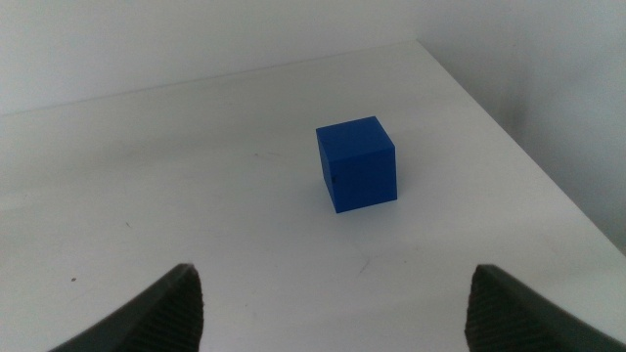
- At what distance from the camera does the blue cube near (357, 163) appear?
Options: 0.05 m | 0.09 m | 0.32 m | 0.17 m
- 0.32 m
- Looking at the image, how far left or right of the fingertips is the blue cube near (357, 163)?
Options: left by 0.03 m | right by 0.03 m
- right by 0.03 m
